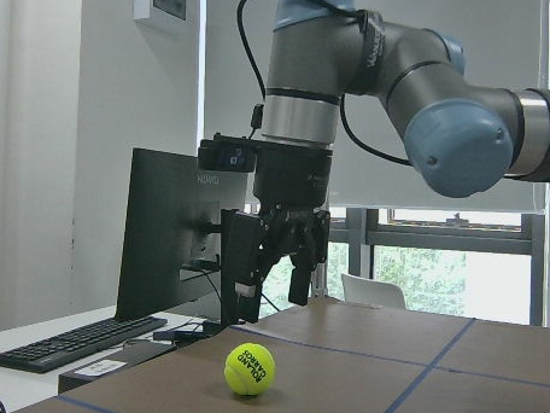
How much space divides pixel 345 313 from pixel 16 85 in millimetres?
1929

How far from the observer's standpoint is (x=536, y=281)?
243.1cm

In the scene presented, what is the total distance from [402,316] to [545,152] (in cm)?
81.9

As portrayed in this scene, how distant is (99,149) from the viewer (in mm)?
2459

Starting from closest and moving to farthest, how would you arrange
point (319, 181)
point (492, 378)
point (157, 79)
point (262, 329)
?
point (319, 181) → point (492, 378) → point (262, 329) → point (157, 79)

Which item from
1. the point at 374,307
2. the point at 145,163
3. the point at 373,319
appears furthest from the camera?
the point at 374,307

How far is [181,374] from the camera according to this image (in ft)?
2.791

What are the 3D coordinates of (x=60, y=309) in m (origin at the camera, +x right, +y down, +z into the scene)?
(-0.877, 0.422, 2.377)

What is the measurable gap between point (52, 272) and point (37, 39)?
995mm

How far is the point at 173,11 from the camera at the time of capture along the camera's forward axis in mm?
2791

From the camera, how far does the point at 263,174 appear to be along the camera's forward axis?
0.535 meters

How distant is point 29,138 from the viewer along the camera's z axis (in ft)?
8.043

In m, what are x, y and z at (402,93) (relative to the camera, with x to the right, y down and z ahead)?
(0.116, -0.102, 0.499)

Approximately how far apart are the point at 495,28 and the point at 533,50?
0.195 meters

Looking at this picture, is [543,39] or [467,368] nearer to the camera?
[467,368]

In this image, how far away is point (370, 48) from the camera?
20.04 inches

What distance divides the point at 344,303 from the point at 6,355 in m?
0.749

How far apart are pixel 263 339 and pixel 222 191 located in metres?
0.433

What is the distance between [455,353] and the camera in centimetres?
98.0

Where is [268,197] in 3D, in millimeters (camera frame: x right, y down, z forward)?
(-6, -9, 535)

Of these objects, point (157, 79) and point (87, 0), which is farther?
point (157, 79)

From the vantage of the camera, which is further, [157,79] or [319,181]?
[157,79]

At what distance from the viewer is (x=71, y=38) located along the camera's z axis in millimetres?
2362
